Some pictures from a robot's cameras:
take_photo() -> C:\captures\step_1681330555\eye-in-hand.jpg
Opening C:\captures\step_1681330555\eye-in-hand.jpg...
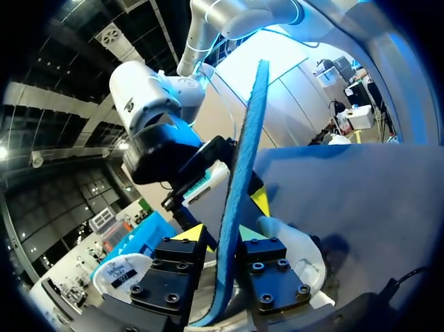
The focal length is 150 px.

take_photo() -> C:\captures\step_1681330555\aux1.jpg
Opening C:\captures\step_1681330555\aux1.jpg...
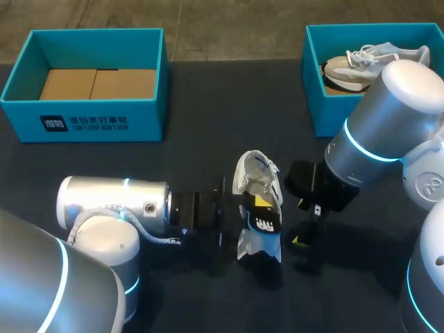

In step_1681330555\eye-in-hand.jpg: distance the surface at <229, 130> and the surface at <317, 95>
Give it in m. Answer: That's roughly 1.7 m.
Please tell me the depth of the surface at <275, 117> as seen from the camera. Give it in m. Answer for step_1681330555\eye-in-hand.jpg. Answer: That's 2.0 m.
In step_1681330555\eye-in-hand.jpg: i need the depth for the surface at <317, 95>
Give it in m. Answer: 1.9 m.
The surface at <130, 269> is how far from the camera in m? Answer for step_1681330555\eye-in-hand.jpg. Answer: Roughly 0.1 m from the viewpoint.
